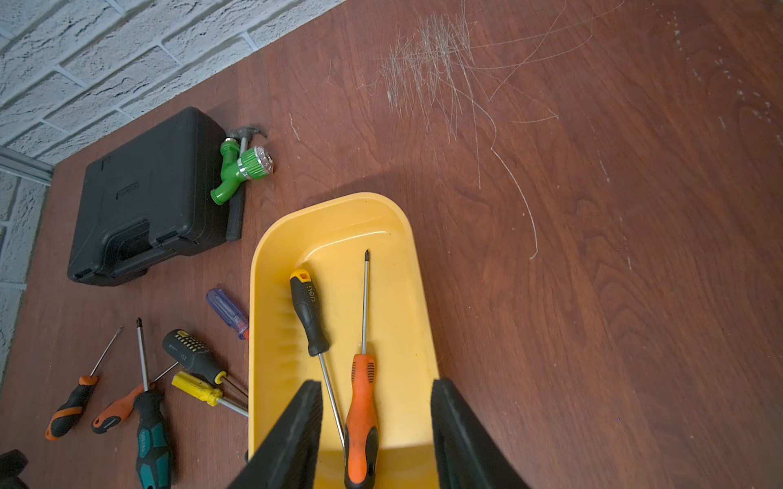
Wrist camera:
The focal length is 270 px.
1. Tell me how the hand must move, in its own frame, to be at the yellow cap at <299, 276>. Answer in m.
In the gripper's own frame, the offset from the fingertips to the yellow cap at <299, 276> is 0.09m left, 0.08m down and 0.19m forward.
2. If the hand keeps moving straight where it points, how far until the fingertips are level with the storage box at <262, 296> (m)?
Approx. 0.16m.
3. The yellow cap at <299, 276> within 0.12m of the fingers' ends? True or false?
false
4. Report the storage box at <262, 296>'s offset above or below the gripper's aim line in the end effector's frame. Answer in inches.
The up/down offset of the storage box at <262, 296> from the tool axis, in the gripper's frame, is 3in down.
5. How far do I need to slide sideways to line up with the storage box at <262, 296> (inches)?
5in left to line up with the storage box at <262, 296>.
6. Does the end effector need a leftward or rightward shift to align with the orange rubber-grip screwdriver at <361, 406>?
Easy: left.
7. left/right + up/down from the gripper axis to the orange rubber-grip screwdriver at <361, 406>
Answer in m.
The alignment correction needed for the orange rubber-grip screwdriver at <361, 406> in the gripper's own frame is 0.02m left and 0.16m down.
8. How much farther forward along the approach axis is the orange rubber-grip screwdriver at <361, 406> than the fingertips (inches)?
The orange rubber-grip screwdriver at <361, 406>: 4in.
